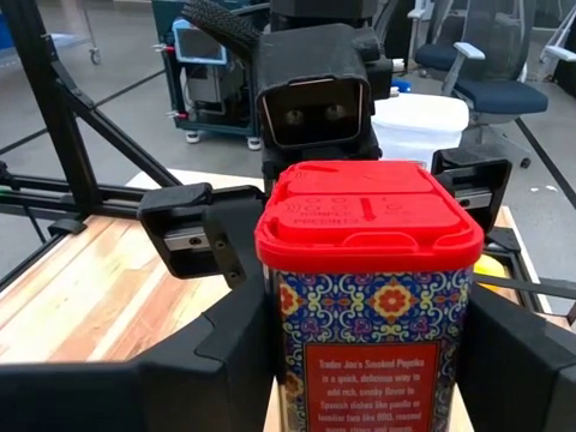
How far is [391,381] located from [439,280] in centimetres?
2.6

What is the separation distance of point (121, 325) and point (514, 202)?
7.280 feet

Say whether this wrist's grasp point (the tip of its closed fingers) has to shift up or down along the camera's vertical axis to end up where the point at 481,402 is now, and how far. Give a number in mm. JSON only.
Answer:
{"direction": "down", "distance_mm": 20}

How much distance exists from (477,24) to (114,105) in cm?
287.2

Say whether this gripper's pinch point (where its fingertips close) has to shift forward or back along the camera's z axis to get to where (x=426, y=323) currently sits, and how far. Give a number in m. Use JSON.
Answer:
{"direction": "back", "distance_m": 0.031}

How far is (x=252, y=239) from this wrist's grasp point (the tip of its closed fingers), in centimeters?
7.7

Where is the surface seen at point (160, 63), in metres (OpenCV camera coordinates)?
(-1.367, -1.652, 4.335)

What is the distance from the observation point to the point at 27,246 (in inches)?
73.90

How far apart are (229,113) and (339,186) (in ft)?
9.070

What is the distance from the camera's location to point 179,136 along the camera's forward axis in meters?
2.865

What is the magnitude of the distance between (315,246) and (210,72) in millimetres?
2694

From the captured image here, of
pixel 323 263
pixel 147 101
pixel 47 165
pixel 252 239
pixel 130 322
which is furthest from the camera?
pixel 147 101

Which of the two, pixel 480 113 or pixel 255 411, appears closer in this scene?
pixel 255 411

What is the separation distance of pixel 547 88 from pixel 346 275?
4.869 meters

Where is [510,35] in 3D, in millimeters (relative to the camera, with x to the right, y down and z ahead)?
(1431, -1164, 2356)

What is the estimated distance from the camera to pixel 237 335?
0.221ft

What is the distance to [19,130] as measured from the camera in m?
2.957

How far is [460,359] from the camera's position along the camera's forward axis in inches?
3.34

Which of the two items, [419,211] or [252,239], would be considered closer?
[419,211]

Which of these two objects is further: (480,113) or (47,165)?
(47,165)

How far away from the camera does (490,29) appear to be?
2393 mm

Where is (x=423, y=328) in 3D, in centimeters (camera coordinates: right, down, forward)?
(2.8, 2.3, 7.7)

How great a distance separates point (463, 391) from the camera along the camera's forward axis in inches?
3.31

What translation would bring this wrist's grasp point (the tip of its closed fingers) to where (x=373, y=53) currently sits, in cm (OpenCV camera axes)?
(1.6, -8.9, 5.7)

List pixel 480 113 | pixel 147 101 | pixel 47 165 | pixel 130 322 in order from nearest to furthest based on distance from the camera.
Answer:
1. pixel 130 322
2. pixel 480 113
3. pixel 47 165
4. pixel 147 101

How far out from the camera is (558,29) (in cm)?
334.6

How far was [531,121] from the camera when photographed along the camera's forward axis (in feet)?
10.198
